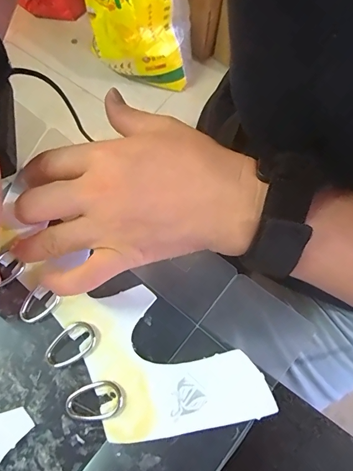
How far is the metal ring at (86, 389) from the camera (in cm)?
20.7
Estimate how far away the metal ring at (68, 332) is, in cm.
21.8
